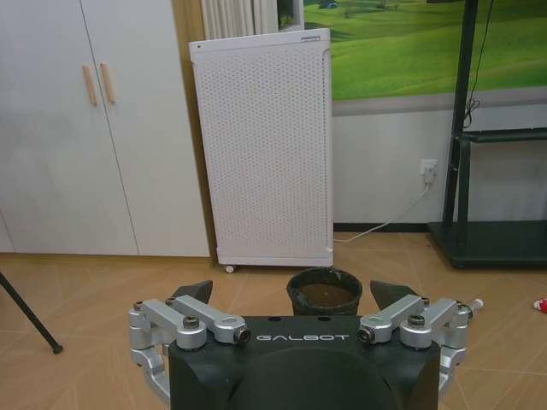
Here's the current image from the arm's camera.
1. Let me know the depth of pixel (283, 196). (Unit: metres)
1.489
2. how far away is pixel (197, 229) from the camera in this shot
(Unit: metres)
1.654
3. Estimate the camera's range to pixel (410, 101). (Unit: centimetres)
173.7
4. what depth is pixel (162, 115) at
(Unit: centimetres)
148.4
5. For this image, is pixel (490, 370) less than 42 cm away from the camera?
Nope.
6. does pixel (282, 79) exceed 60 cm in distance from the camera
Yep.
